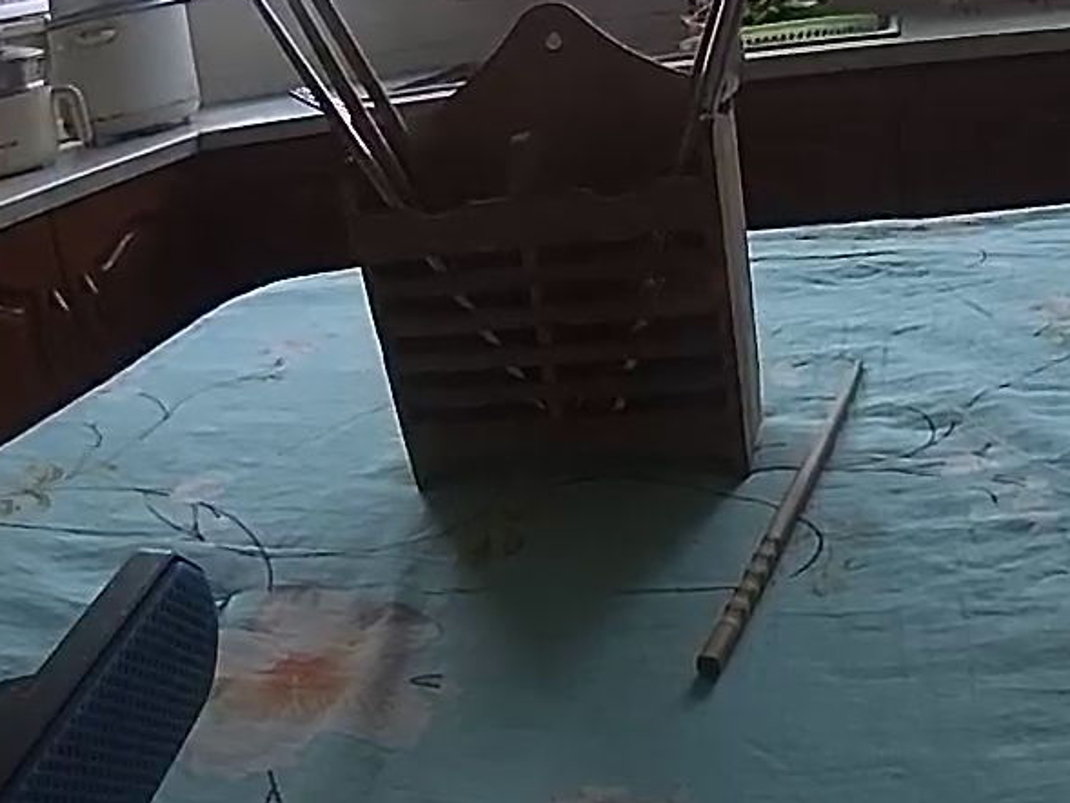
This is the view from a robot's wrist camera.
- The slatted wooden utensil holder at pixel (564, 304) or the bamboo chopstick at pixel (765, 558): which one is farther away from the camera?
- the slatted wooden utensil holder
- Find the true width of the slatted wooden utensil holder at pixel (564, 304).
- 6.0 inches
